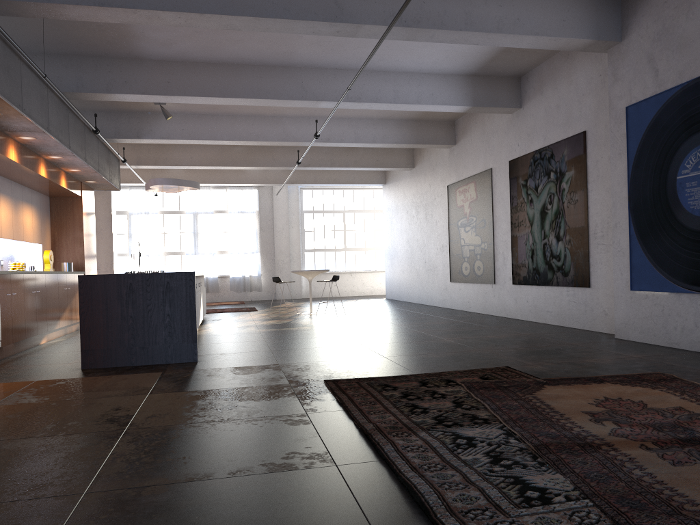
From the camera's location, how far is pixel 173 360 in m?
6.38

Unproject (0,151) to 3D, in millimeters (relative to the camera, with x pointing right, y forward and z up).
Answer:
(-4459, 7187, 1476)

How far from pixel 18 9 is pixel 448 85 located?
19.6 feet

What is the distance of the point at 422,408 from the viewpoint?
3908 millimetres

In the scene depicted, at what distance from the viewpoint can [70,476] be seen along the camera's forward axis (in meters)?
2.84

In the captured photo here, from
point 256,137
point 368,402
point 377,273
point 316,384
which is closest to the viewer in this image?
point 368,402

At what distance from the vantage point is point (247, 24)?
20.3ft

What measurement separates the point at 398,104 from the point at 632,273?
4.45 meters

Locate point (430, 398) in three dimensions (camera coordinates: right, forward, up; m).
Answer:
(0.38, 4.18, -0.85)

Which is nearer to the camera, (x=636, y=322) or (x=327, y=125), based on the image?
(x=636, y=322)

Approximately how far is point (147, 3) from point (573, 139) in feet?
18.5

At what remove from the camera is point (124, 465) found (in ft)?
9.76

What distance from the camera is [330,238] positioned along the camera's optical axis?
68.7 ft

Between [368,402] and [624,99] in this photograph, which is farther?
[624,99]

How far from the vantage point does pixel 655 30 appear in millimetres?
6462

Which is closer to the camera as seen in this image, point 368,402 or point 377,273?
point 368,402

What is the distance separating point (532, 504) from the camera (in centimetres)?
229

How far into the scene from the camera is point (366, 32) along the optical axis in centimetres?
650

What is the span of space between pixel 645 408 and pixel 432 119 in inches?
381

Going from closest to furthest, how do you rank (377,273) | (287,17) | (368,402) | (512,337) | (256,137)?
(368,402) → (287,17) → (512,337) → (256,137) → (377,273)

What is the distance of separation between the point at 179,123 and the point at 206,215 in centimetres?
857

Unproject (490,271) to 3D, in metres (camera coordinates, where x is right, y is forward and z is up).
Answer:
(2.13, 11.22, 0.09)

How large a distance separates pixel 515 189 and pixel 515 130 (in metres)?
0.98
